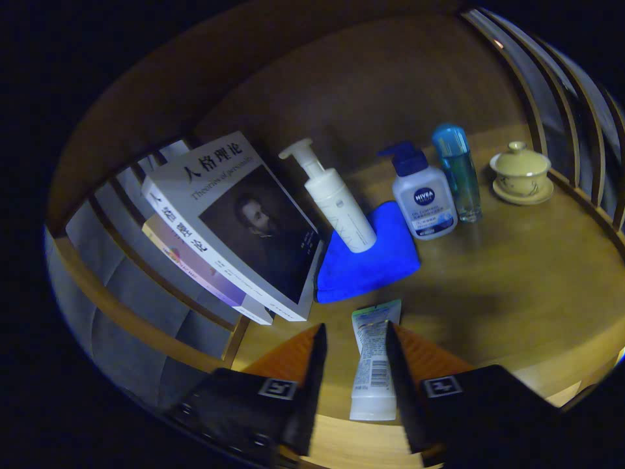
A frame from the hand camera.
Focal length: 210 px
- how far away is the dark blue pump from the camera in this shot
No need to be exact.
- Close to 20 cm.
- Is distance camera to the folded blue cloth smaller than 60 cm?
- Yes
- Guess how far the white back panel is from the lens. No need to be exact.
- I can't spot any white back panel.
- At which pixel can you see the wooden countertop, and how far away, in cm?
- column 522, row 280, 12 cm
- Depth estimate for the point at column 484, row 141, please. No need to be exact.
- It's about 20 cm away.
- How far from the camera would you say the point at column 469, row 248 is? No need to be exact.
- 19 cm.
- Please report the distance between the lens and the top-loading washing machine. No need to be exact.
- I can't tell, because I don't see any top-loading washing machine.
